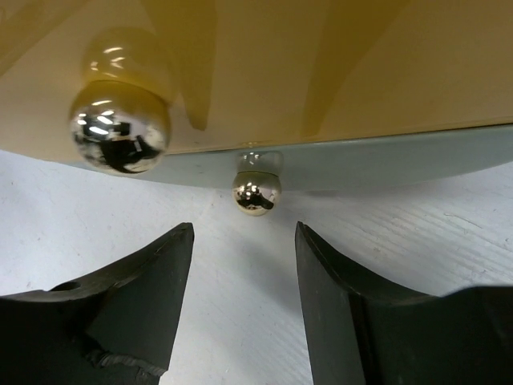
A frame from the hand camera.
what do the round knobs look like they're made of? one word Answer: Metal
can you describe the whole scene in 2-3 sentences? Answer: A glossy yellowish-tan panel with a greyish lower edge fills the top of the view, and two shiny round knobs stick out from it. Two black gripper fingers come in from the bottom, open on either side of the knob nearer the middle. Behind them is a pale, whitish surface with faint streaks.
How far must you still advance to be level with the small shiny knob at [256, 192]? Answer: 0.2 inches.
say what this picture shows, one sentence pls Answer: A gripper's two dark fingers are open below a glossy tan panel with two shiny round knobs, over a pale surface.
